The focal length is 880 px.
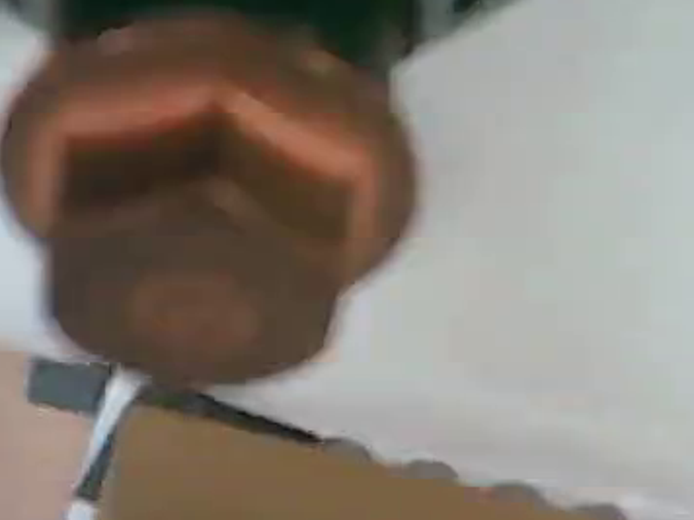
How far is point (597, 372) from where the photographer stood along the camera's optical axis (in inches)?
11.16

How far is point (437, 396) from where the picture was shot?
284 millimetres

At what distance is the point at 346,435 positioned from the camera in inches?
11.04

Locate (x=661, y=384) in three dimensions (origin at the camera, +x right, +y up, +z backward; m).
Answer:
(0.103, -0.041, -0.280)

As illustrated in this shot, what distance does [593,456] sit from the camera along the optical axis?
0.883ft

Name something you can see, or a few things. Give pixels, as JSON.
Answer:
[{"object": "sleeved bolt", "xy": [205, 203]}]

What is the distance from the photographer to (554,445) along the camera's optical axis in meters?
0.272

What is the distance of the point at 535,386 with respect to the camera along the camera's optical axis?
282mm

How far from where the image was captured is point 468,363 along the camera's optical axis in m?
0.288

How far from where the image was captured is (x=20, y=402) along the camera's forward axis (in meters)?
0.299
